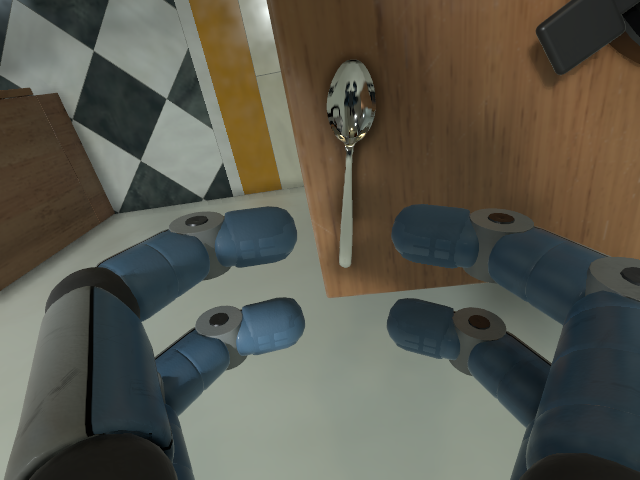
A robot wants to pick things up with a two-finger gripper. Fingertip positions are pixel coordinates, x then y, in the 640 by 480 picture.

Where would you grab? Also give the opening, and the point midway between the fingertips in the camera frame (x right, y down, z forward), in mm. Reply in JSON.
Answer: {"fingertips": [[327, 160], [369, 162]], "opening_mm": 27, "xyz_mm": [18, -50, 225]}

